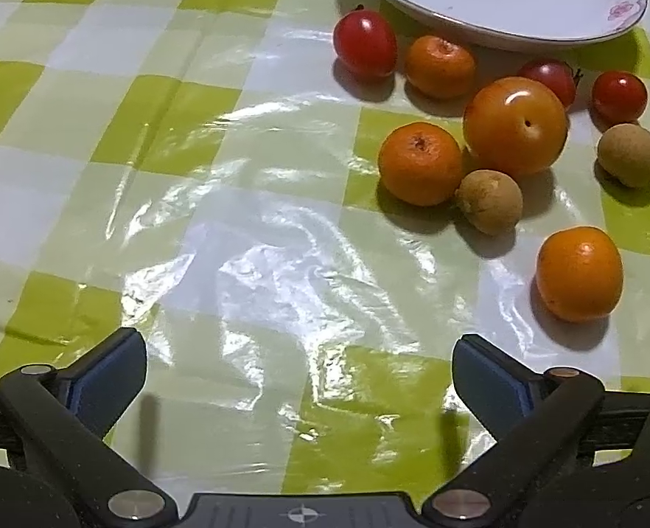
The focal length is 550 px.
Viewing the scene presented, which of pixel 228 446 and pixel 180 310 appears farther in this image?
pixel 180 310

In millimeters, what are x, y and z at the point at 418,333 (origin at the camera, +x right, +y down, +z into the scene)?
(33, 25, 194)

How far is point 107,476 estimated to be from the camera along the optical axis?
67 mm

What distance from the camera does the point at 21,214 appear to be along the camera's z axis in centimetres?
21.0

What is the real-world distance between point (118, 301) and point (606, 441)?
16.7 cm

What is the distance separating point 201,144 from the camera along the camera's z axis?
0.23 metres

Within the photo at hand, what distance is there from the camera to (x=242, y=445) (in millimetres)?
172

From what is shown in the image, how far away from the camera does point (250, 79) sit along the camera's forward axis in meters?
0.26

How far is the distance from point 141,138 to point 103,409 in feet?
0.50

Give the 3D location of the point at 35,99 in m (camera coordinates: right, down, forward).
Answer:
(-0.148, -0.082, 0.244)

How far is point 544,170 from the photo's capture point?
0.687 feet

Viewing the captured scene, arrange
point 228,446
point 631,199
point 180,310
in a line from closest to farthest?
point 228,446 → point 180,310 → point 631,199

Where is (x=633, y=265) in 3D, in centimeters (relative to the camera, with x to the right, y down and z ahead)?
(13.0, 0.3, 20.6)

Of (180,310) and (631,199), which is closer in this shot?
(180,310)

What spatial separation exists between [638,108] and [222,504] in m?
0.26

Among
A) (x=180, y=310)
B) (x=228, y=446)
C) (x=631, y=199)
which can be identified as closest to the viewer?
(x=228, y=446)

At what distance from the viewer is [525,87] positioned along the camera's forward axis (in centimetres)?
20.1

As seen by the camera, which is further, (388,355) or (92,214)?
(92,214)

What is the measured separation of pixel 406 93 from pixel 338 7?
0.247 feet

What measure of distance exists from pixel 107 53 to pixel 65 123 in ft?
0.17

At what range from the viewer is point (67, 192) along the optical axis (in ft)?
0.71

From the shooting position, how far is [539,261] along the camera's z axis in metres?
0.19

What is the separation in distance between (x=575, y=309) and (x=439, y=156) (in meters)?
0.08
